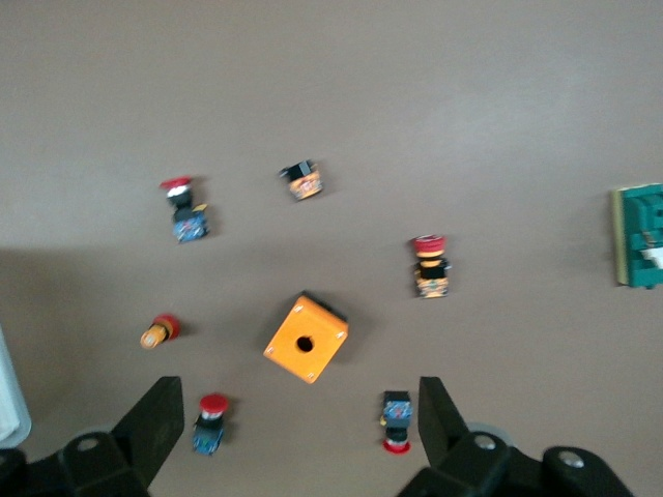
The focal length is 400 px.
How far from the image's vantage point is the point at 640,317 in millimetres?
513

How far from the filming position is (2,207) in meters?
0.539

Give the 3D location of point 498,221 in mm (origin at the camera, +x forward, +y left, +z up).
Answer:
(502, -206, 40)

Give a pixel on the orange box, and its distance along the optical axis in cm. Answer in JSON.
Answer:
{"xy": [307, 337], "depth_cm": 48.8}

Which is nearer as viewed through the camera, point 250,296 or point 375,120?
point 375,120

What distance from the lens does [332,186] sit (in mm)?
507

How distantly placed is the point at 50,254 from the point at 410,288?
0.493 meters

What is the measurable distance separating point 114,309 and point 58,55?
0.333 m

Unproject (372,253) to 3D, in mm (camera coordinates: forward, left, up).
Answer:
(520, -49, 0)

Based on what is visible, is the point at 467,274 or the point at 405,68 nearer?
the point at 405,68

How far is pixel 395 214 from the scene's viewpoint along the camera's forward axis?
50.9cm

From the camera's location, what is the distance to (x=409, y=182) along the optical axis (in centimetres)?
50.0

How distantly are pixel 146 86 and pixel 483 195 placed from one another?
1.447ft

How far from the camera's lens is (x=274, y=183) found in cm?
51.1

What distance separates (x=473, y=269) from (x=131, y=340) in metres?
0.480

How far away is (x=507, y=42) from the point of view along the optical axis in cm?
46.4

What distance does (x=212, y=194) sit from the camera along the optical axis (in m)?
0.518

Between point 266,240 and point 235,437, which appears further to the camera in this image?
point 235,437

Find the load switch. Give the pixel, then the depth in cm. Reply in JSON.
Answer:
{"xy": [640, 236], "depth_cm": 46.6}
